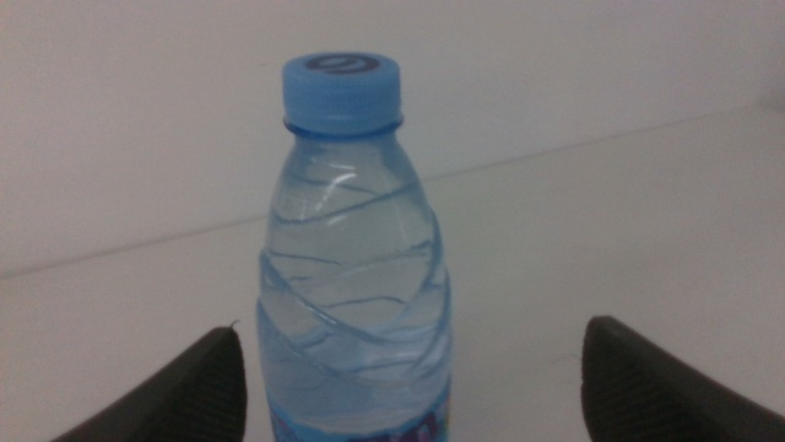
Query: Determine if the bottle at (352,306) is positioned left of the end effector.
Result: yes
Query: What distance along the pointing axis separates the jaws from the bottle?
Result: Still 0.180 m.
